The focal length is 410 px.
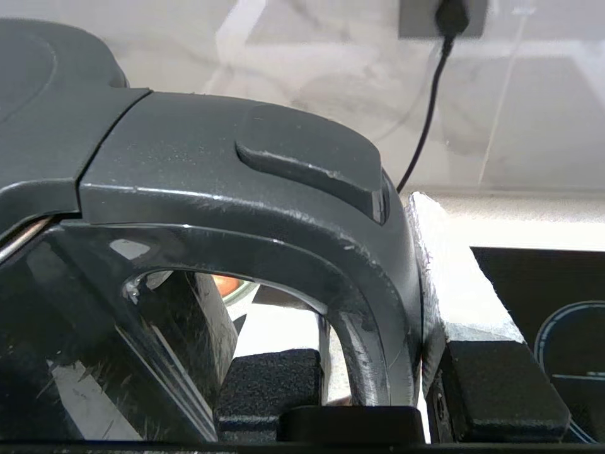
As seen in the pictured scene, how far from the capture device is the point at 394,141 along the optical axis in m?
0.513

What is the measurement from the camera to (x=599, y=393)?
1.296 feet

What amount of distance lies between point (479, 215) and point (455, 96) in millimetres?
190

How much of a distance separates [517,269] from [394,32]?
0.335m

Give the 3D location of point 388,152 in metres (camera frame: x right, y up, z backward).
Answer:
(0.114, 0.097, -0.526)

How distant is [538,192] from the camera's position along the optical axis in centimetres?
53.9

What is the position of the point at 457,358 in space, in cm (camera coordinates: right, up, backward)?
(2.8, -2.4, -7.2)

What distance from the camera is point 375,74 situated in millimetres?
455

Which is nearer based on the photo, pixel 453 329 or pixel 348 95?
pixel 453 329

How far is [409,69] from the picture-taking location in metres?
0.444

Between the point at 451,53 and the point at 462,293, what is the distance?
0.415 m

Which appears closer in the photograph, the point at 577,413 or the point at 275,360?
the point at 275,360

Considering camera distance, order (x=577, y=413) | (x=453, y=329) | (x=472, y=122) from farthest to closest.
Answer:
1. (x=472, y=122)
2. (x=577, y=413)
3. (x=453, y=329)

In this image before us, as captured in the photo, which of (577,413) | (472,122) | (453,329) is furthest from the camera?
(472,122)

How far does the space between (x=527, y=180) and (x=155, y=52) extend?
48.9cm

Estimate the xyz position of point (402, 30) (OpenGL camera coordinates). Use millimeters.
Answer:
(104, 202, -413)

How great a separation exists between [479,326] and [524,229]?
0.561 meters

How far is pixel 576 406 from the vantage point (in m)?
0.388

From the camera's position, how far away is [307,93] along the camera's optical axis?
0.481 m

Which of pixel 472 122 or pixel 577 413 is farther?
pixel 472 122

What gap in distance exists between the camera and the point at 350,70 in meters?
0.455

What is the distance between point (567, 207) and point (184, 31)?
0.542 m

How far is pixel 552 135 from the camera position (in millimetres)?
477
